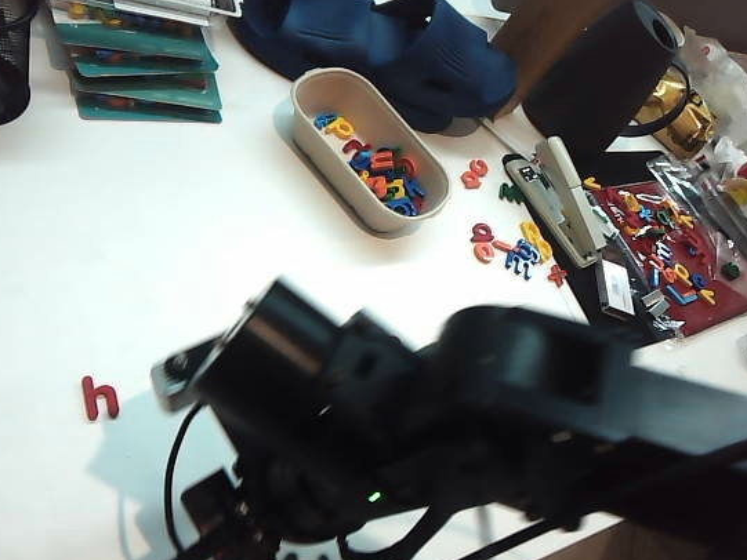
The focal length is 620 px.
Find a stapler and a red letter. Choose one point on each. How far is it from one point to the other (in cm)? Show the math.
Stapler: pixel (550, 184), depth ≈ 77.0 cm
Red letter: pixel (104, 391), depth ≈ 44.7 cm
Offset across the image ≈ 46.7 cm
Depth offset = 77.0 - 44.7 = 32.3 cm
Total distance = √(offset across the image² + depth offset²) = √(46.7² + 32.3²) = 56.8 cm
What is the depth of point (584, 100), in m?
0.810
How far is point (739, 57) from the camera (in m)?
1.213
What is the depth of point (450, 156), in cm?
75.4
